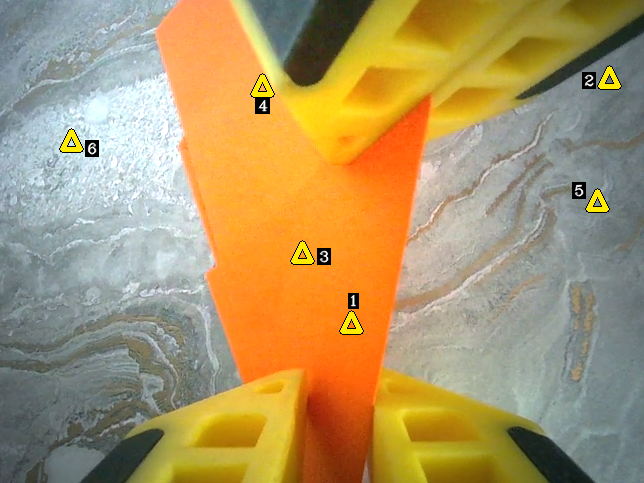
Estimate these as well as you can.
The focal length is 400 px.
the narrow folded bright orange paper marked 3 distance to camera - 9cm
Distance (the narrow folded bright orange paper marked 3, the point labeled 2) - 10cm
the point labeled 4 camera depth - 11cm
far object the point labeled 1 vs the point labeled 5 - the point labeled 5
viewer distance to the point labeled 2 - 11cm
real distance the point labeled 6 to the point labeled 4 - 9cm
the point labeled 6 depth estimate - 15cm
